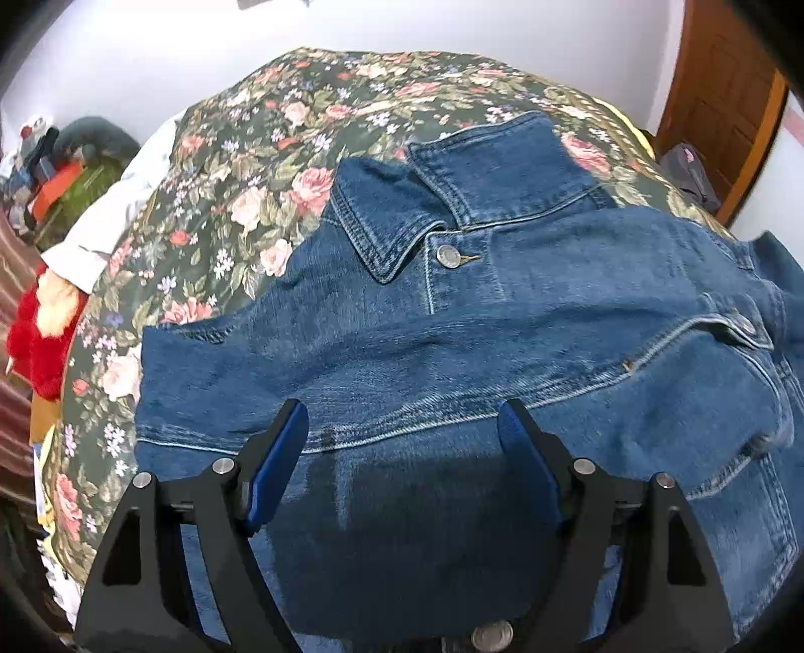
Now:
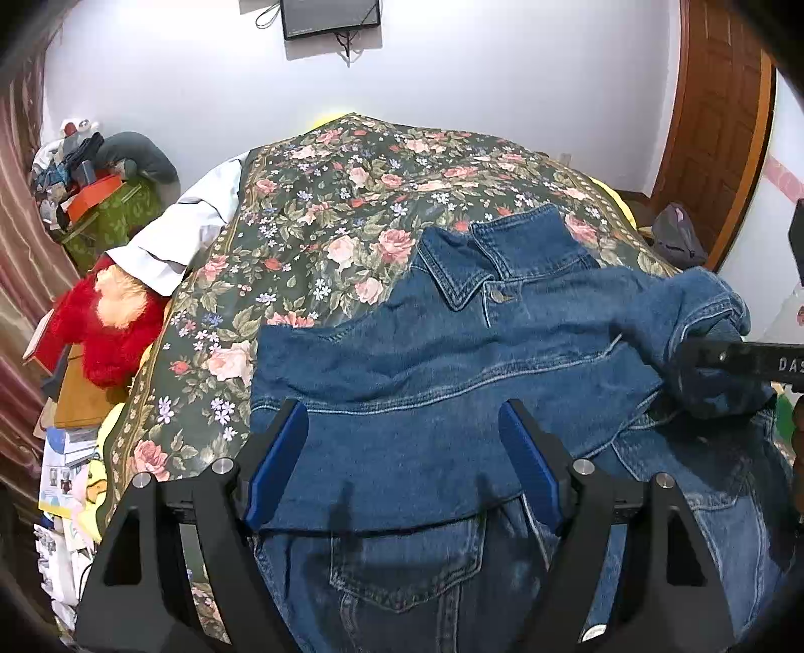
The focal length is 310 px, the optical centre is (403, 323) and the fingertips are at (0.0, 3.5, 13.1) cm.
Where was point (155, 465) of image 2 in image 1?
[70, 502]
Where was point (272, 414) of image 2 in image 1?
[148, 450]
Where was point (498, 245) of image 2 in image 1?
[452, 174]
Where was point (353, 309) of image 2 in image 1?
[256, 286]
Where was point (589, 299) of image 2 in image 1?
[604, 259]
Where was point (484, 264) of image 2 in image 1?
[431, 206]
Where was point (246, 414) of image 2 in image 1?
[133, 444]
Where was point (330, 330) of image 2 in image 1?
[216, 325]
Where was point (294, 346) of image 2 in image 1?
[172, 354]
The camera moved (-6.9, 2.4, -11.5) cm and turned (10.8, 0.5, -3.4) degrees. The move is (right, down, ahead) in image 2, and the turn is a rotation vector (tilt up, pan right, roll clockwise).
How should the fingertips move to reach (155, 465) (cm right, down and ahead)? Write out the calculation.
In image 1: (70, 502)
Lens distortion: too large to triangulate
Depth ≈ 18.4 cm
Right of the camera ≈ -21.9 cm
Down from the camera ≈ 12.5 cm
Offset = (right, down, depth) − fingertips = (-21.9, 12.5, 18.4) − (0.0, 3.5, 13.1) = (-21.9, 9.0, 5.3) cm
Between the fingers? no
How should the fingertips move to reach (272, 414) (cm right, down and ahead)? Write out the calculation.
In image 1: (148, 450)
Lens distortion: too large to triangulate
Depth ≈ 24.0 cm
Right of the camera ≈ -11.2 cm
Down from the camera ≈ 7.8 cm
Offset = (right, down, depth) − fingertips = (-11.2, 7.8, 24.0) − (0.0, 3.5, 13.1) = (-11.2, 4.3, 10.9) cm
Between the fingers? no
